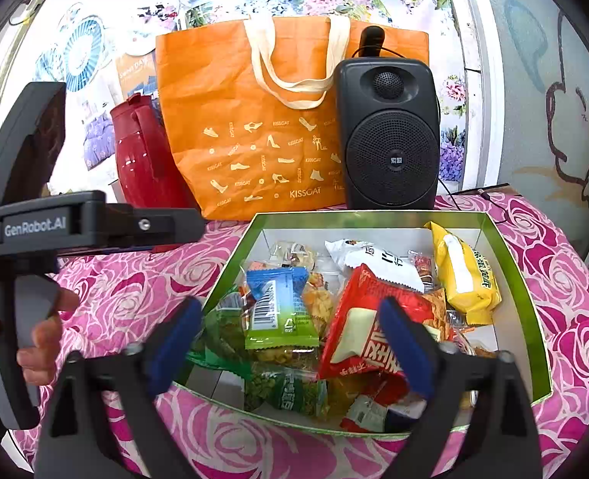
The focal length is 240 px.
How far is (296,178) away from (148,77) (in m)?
0.37

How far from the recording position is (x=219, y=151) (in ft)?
1.07

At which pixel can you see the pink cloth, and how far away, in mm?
(119, 296), 297 mm

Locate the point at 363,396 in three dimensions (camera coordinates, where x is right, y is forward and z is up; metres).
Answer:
(0.047, 0.129, -0.105)

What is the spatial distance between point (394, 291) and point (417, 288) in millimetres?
74

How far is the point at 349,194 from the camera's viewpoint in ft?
0.93

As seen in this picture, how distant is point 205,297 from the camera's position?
283mm

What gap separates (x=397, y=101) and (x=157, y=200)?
0.40m

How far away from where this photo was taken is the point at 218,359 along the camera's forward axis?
131 millimetres

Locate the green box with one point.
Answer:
(526, 284)

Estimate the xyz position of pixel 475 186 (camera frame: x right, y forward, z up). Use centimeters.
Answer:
(36.7, 36.6, 10.5)

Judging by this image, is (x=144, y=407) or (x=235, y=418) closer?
(x=144, y=407)

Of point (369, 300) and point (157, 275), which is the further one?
point (157, 275)

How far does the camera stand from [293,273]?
174 millimetres

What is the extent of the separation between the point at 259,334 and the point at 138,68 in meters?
0.53

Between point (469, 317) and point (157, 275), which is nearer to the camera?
point (469, 317)

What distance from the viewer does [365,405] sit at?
0.12 metres

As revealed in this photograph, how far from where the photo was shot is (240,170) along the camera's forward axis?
1.117ft

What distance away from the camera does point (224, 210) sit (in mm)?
363
